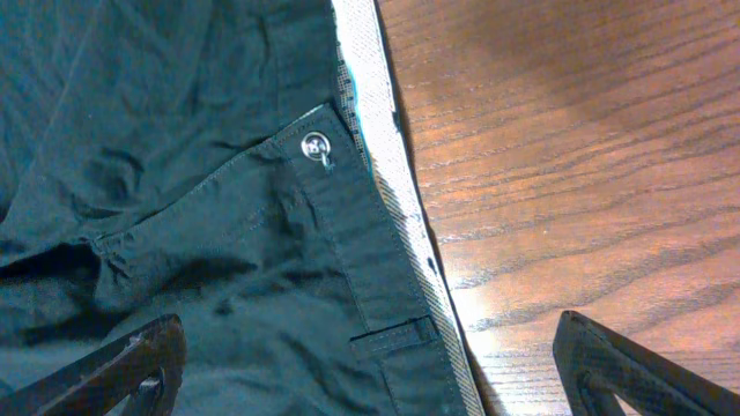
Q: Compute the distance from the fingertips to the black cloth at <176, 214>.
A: 189 mm
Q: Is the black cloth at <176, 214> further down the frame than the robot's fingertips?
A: no
